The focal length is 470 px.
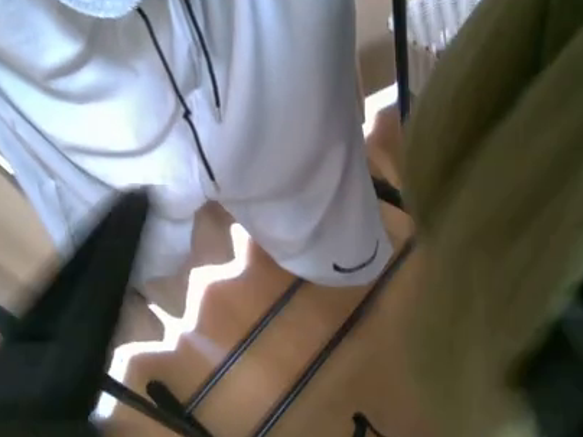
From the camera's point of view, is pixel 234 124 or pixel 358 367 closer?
pixel 234 124

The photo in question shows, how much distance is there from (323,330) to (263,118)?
0.749 metres

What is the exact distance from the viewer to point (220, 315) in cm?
119.8

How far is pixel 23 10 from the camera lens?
427 mm

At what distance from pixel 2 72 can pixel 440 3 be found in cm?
93.1

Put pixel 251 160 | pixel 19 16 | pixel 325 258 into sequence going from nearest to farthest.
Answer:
1. pixel 19 16
2. pixel 251 160
3. pixel 325 258

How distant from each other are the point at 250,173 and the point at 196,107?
0.105 metres

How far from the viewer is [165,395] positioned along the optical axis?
1.089 meters

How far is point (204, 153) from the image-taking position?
0.548 m

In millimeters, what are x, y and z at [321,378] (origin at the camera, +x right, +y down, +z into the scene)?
(67, 368, 1081)

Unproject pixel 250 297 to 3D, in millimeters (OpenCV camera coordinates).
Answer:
(-108, 205, 1212)

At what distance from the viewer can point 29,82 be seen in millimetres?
512

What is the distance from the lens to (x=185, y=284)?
1231mm

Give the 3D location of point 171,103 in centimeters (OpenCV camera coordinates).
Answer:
(-13.6, -13.1, 52.2)

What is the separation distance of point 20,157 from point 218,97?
0.987 feet

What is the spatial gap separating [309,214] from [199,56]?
26.4 centimetres

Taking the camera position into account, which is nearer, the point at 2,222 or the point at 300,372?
the point at 2,222

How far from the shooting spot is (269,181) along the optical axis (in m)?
0.578

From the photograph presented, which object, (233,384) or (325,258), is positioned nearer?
(325,258)

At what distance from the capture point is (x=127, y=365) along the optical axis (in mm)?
1132

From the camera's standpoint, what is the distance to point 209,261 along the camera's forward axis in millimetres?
1223

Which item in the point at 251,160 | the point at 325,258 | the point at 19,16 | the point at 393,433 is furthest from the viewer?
the point at 393,433
